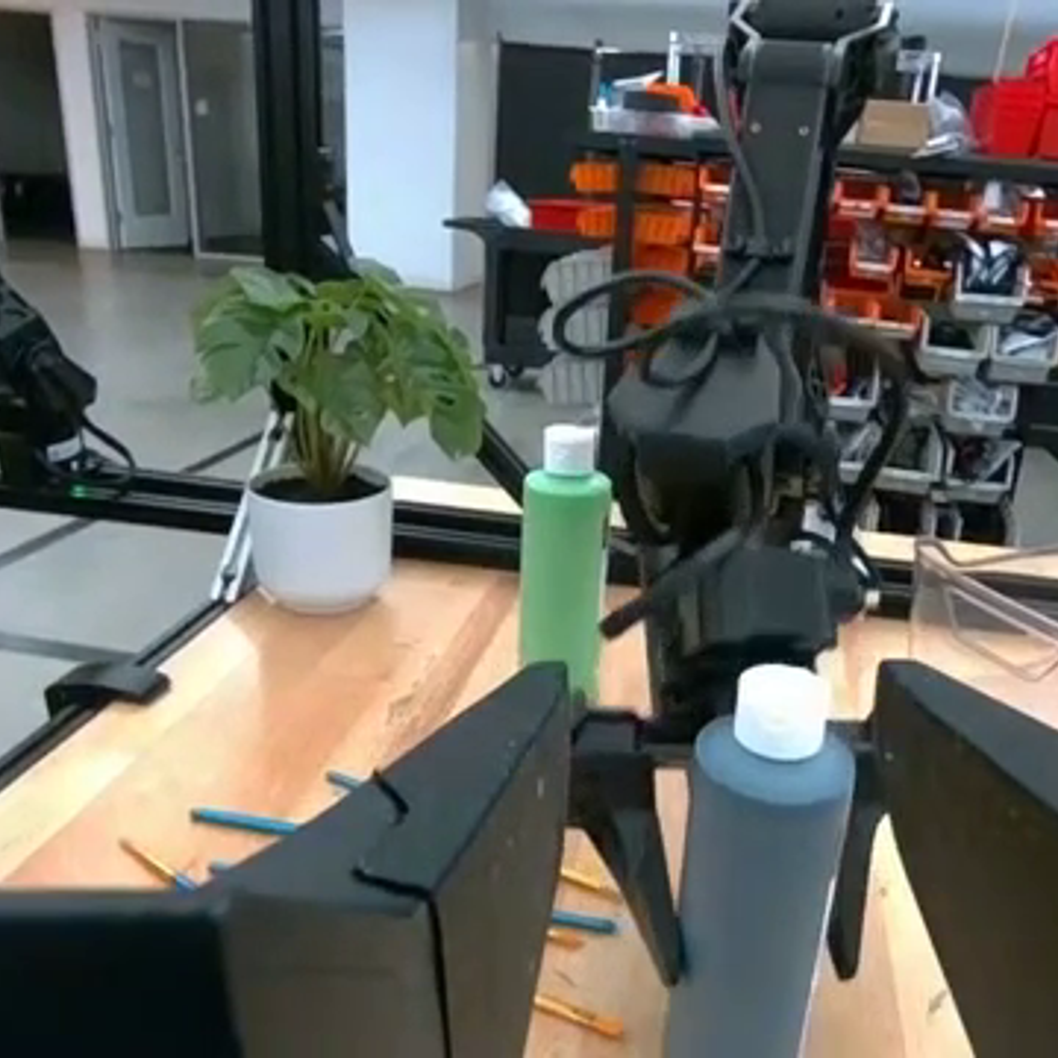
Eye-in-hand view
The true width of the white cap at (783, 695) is 1.1 in.
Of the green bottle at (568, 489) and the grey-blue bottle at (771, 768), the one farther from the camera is the green bottle.
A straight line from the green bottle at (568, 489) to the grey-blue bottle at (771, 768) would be 10.5 in long.
